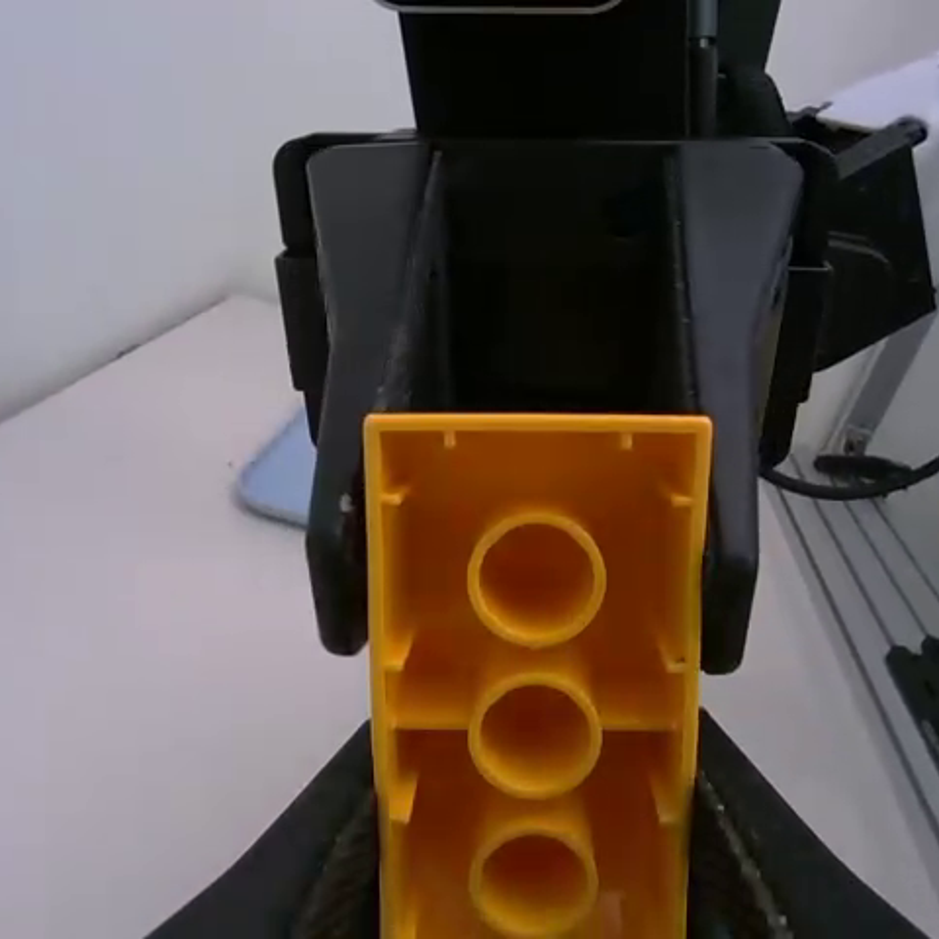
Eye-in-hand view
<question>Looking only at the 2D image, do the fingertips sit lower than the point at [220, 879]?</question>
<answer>no</answer>
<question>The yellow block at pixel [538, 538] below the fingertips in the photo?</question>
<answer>no</answer>
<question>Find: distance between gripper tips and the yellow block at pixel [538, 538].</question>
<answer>approx. 3.3cm</answer>
